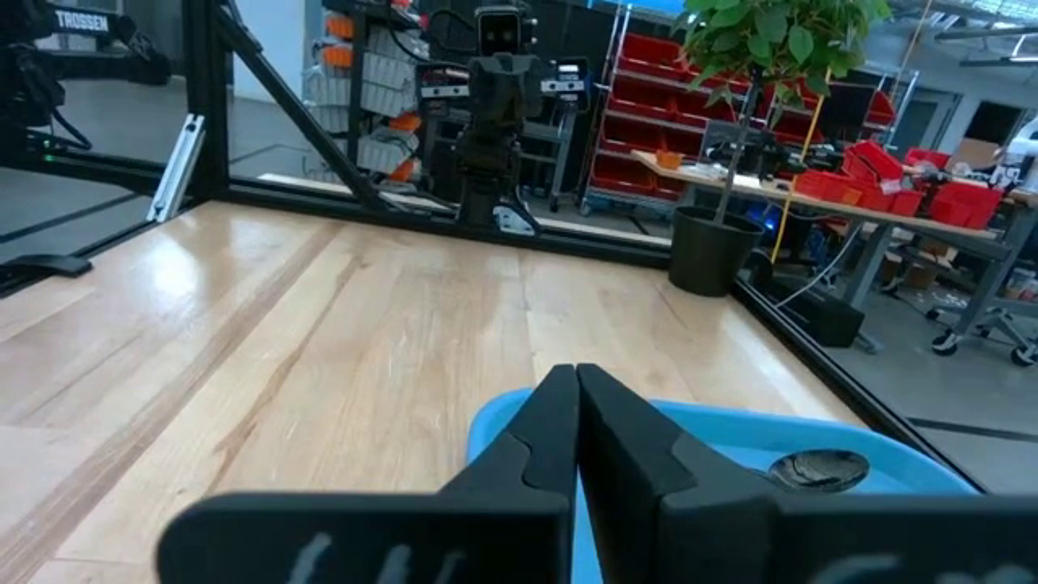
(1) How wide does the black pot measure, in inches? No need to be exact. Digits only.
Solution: 4
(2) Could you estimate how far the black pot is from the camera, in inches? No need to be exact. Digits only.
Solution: 26
